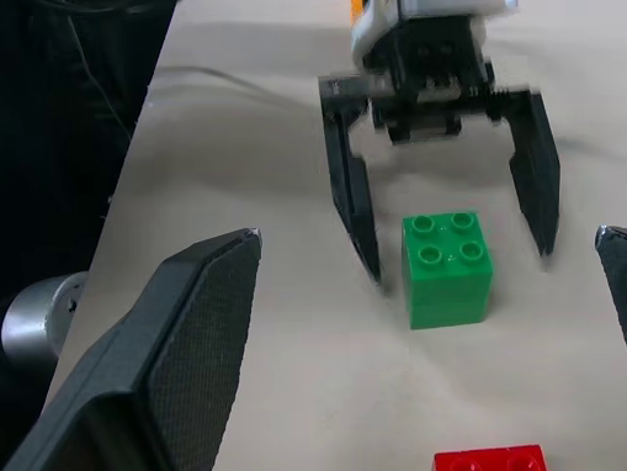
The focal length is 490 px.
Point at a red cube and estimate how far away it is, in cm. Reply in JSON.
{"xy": [490, 470], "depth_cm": 13.4}
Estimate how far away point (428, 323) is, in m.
0.20
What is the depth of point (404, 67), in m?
0.20
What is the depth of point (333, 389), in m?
0.19
